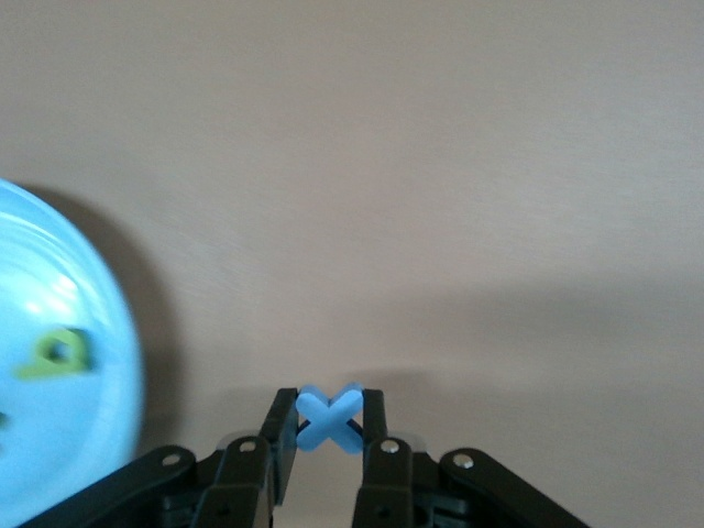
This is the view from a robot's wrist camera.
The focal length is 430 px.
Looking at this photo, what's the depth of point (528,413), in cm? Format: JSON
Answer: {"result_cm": 20.7}
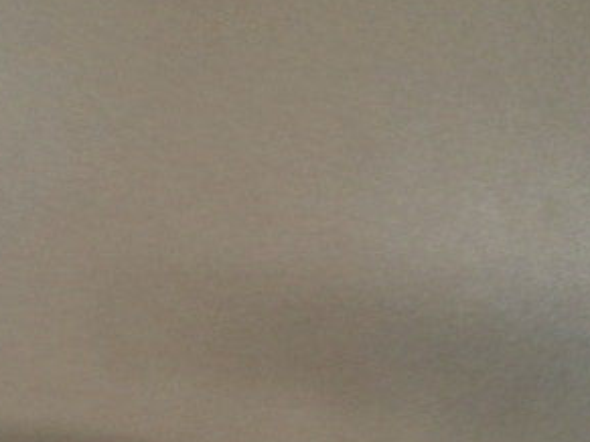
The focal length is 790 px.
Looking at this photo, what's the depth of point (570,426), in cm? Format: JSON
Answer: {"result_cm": 23.1}
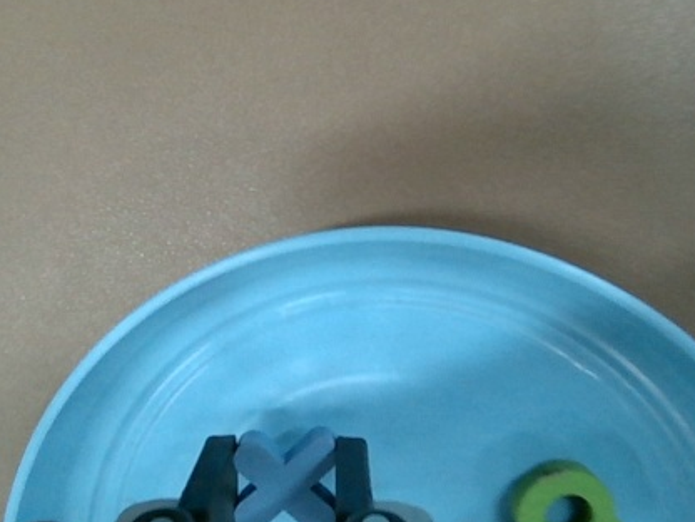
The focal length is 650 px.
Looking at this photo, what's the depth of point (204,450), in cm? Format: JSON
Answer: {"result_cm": 15.2}
